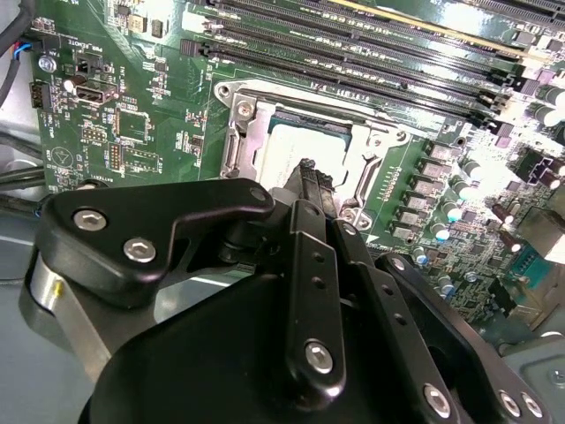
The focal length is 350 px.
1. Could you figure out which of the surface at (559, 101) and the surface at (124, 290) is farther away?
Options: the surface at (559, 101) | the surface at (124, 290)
the surface at (559, 101)
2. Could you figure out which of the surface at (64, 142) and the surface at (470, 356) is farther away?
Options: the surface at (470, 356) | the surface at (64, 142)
the surface at (64, 142)
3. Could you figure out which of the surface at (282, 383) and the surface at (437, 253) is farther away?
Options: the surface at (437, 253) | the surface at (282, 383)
the surface at (437, 253)
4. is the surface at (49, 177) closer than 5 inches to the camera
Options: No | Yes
No
